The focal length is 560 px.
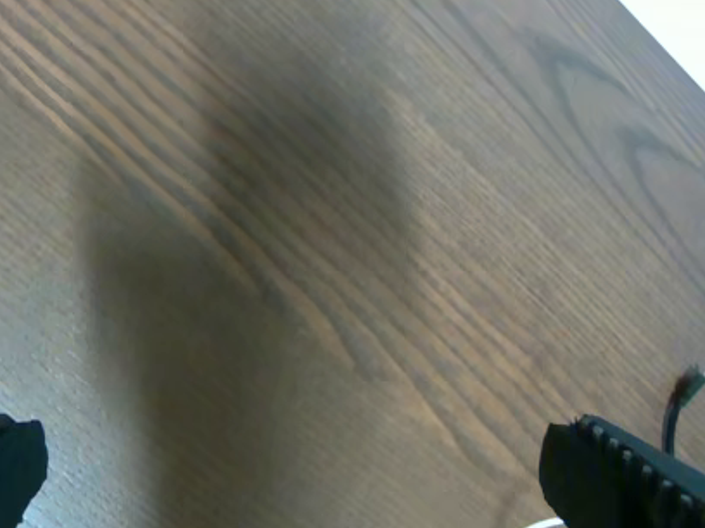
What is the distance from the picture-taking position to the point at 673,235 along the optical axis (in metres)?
0.41

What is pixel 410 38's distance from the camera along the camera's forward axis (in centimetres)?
33.0

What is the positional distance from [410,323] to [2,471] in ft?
0.75

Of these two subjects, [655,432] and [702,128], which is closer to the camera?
[655,432]

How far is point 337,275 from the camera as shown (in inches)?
11.06

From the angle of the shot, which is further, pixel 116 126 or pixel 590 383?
pixel 590 383

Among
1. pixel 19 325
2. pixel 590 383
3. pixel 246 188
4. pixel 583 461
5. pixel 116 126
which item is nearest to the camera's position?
pixel 583 461

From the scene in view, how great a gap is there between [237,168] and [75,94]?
0.08m

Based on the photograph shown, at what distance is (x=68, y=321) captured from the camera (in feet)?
0.72

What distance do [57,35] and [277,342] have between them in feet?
0.56

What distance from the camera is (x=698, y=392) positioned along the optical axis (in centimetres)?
38.8

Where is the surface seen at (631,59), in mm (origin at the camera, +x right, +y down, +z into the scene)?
(200, -148, 421)

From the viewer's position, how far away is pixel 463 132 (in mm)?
336

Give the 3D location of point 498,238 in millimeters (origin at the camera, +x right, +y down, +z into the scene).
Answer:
(83, -15, 333)

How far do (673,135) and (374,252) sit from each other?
10.73 inches

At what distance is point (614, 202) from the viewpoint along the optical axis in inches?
15.12

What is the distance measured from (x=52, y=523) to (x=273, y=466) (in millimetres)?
91

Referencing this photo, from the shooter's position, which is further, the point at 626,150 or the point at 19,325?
the point at 626,150

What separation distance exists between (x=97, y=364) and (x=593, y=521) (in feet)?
0.64

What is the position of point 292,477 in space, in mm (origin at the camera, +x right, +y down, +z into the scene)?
(-27, 96, 253)

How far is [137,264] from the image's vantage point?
0.24m

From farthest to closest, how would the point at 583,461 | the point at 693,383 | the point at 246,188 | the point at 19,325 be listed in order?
the point at 693,383
the point at 246,188
the point at 19,325
the point at 583,461

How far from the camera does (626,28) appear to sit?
1.398 feet
